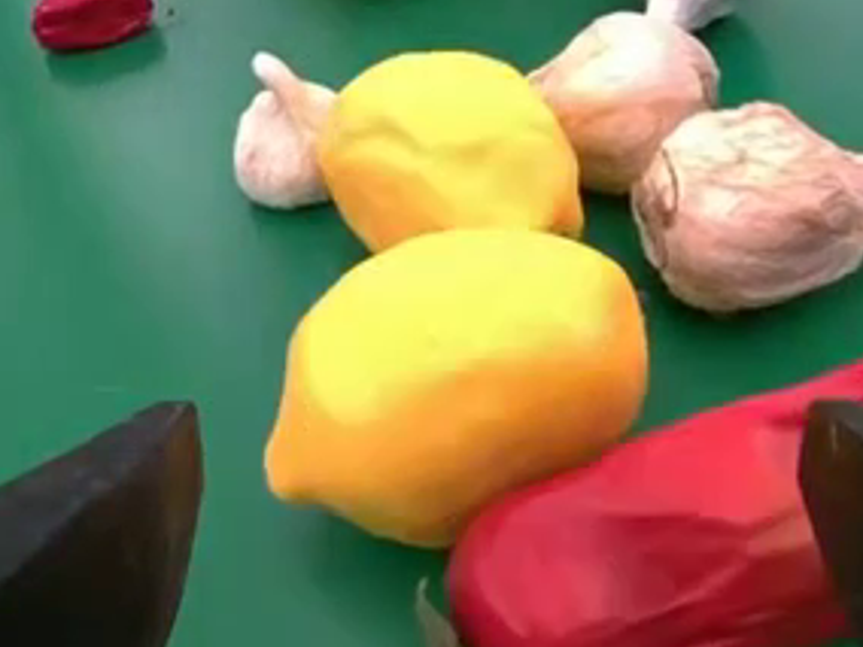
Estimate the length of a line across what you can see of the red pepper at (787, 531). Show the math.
Physical size ~ 4.1 cm
Edge pixels: (733, 402), (833, 640)
Size in pixels = sqrt((833 - 733)**2 + (640 - 402)**2) = 258 px
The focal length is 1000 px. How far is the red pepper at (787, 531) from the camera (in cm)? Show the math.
Distance = focal length * physical size / size in pixels = 1000 * 4.1 / 258 = 15.9 cm
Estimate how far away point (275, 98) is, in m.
0.255
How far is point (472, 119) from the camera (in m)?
0.212
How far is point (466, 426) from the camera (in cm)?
16.0
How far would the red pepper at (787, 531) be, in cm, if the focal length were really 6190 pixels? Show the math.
Distance = focal length * physical size / size in pixels = 6190 * 4.1 / 258 = 98.4 cm
